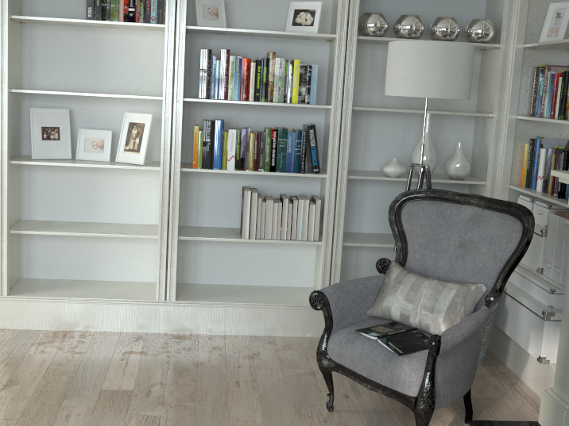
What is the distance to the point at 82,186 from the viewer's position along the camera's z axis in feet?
14.3

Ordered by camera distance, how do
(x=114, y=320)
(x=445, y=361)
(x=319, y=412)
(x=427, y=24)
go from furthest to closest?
(x=427, y=24) → (x=114, y=320) → (x=319, y=412) → (x=445, y=361)

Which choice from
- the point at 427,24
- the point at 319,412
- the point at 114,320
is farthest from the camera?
the point at 427,24

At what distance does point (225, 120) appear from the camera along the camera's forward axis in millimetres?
4381

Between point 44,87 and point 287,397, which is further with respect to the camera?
point 44,87

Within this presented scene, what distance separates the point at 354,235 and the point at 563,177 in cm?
168

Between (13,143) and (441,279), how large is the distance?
8.39 ft

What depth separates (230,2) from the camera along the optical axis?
167 inches

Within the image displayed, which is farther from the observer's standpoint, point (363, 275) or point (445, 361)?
point (363, 275)

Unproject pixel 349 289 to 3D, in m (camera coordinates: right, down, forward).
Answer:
(0.30, 0.36, 3.33)

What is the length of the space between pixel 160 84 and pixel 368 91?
130 cm

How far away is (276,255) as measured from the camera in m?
4.57

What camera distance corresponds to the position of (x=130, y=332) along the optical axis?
4160 millimetres

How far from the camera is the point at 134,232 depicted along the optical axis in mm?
4181

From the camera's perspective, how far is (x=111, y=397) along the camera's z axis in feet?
10.8

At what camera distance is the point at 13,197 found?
4.16 m

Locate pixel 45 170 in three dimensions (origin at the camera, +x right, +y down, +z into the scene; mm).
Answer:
(-1483, -261, 4319)

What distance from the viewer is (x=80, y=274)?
4459 mm

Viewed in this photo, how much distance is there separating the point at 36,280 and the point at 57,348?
71cm

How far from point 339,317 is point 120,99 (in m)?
2.00

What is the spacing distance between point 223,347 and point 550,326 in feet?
5.68

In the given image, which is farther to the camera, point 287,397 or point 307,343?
point 307,343

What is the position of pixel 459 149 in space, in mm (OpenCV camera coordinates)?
(1054, -384, 4273)
